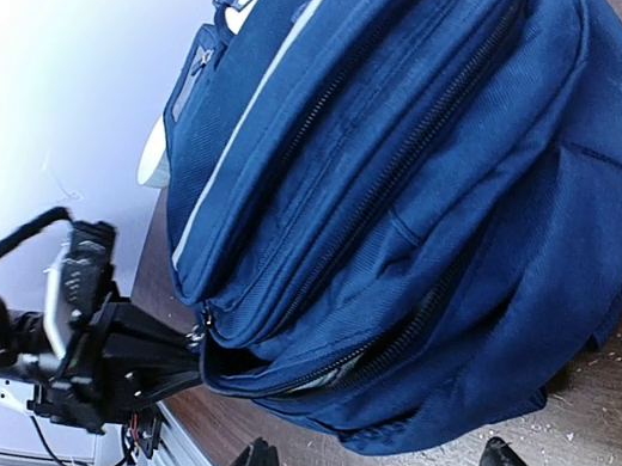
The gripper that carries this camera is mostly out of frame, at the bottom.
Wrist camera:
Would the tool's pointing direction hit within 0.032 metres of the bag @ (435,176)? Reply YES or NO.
NO

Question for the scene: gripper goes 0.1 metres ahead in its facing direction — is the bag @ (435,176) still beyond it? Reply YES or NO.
NO

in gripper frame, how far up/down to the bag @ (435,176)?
up by 0.057 metres

